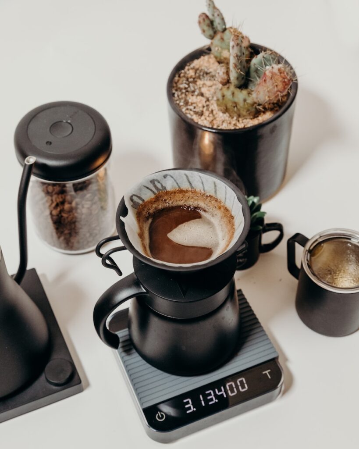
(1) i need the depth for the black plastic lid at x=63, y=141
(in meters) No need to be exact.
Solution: 1.17 meters
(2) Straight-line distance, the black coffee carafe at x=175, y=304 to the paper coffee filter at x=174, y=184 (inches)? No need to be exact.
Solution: 5 inches
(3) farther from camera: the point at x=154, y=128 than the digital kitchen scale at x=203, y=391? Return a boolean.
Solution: true
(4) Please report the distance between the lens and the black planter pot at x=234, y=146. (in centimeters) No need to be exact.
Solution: 121 centimeters
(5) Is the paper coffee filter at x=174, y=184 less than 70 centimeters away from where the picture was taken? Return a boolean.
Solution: false
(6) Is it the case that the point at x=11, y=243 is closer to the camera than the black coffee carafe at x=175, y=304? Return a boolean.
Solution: false
